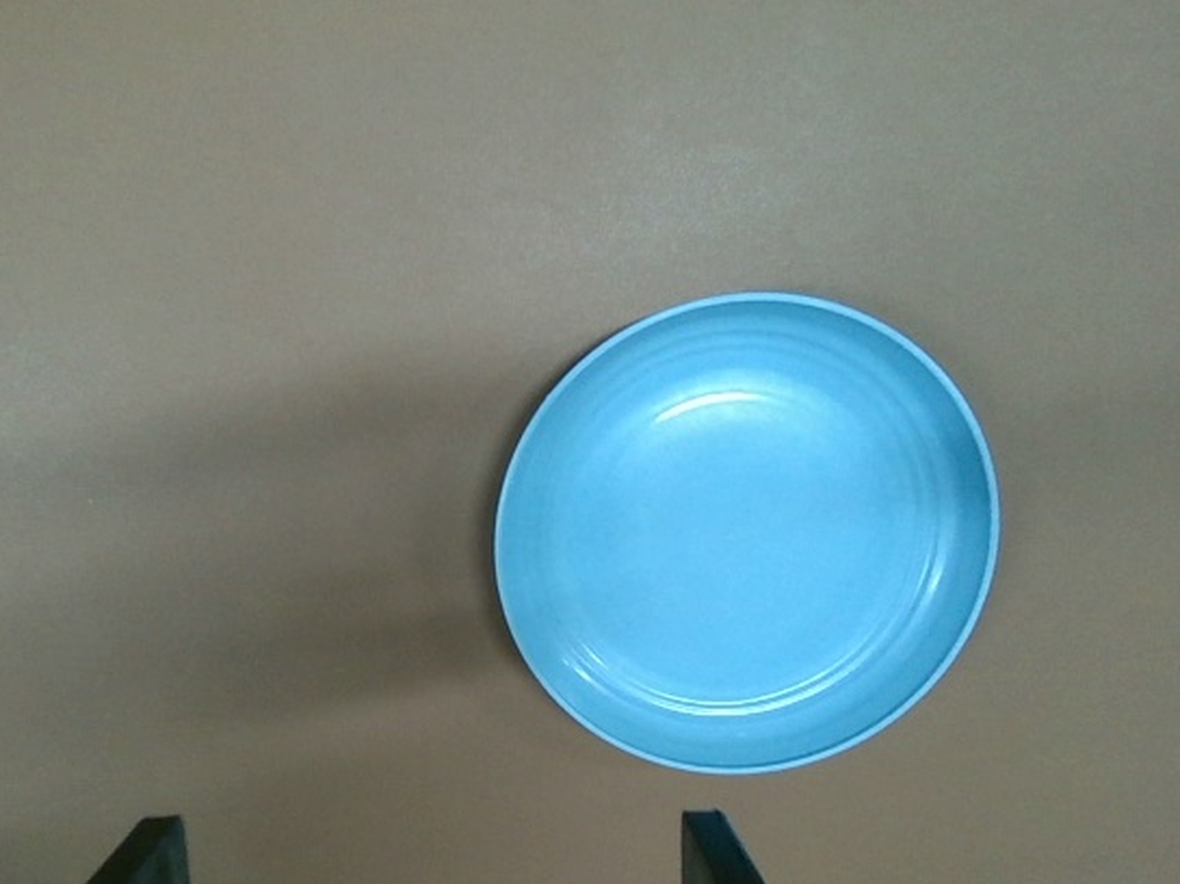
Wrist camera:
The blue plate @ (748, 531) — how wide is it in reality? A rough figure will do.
20 cm
